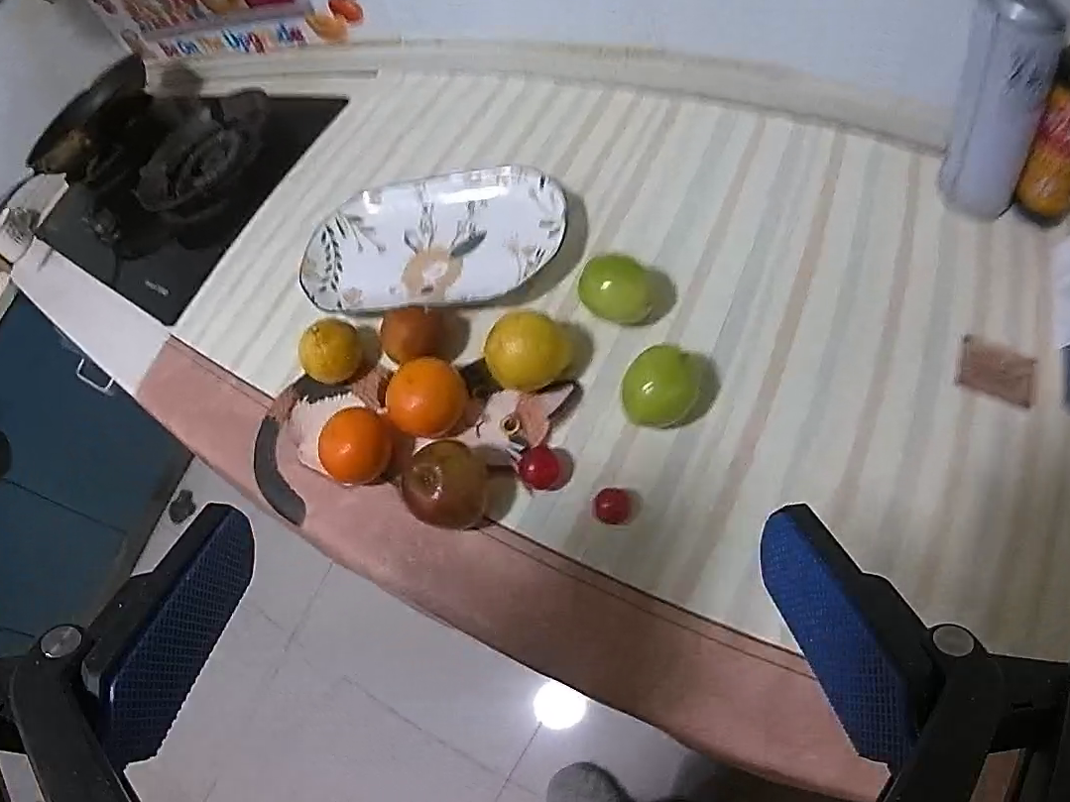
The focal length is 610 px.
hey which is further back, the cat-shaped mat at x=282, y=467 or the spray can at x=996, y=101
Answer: The cat-shaped mat
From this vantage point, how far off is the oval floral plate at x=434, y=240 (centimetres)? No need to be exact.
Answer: 60 cm
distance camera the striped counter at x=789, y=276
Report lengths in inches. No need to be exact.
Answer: 19 in
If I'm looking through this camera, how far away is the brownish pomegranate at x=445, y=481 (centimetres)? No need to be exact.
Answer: 42 cm
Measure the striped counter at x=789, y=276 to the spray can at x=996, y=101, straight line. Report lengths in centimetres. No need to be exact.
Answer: 24 cm
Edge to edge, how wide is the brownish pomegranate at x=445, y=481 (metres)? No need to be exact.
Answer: 0.07 m
